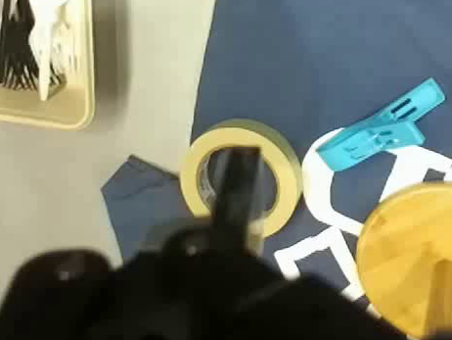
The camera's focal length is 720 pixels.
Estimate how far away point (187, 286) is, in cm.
10.5
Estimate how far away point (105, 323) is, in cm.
10.7
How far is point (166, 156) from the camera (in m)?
0.712
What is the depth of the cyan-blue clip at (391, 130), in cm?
66.0
